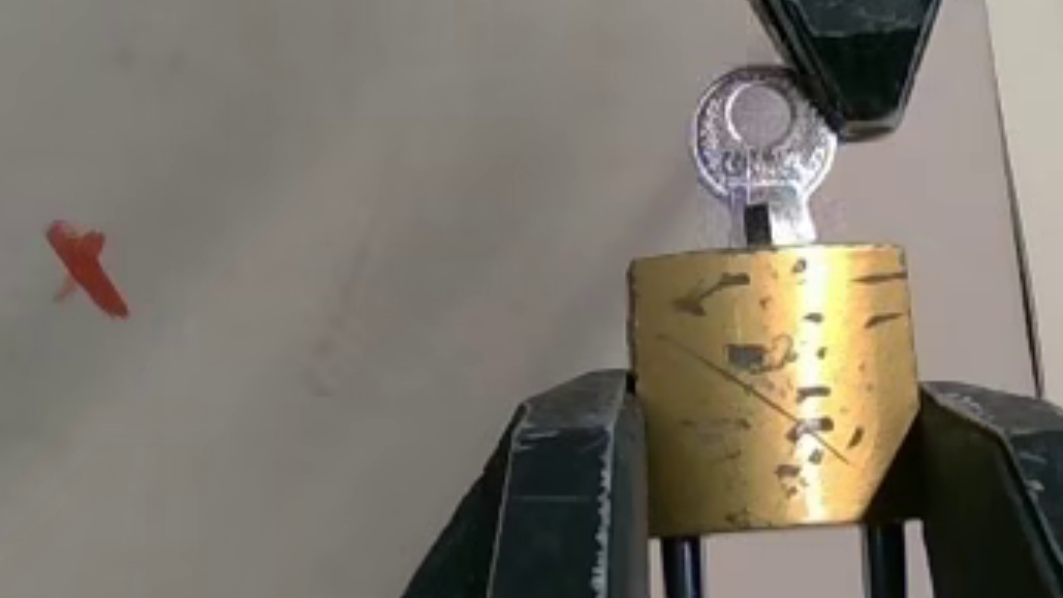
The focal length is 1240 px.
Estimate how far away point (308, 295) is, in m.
0.190
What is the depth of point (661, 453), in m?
0.102
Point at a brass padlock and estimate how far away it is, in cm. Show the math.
Pixel: (773, 391)
Edge pixels: (763, 245), (788, 529)
Apparent size = √((788 - 763)² + (529 - 245)²) = 285 px
Actual size ≈ 2.4 cm
Distance = focal length · actual size / apparent size = 1240 · 2.4 / 285 = 10.4 cm
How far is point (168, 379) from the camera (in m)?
0.172
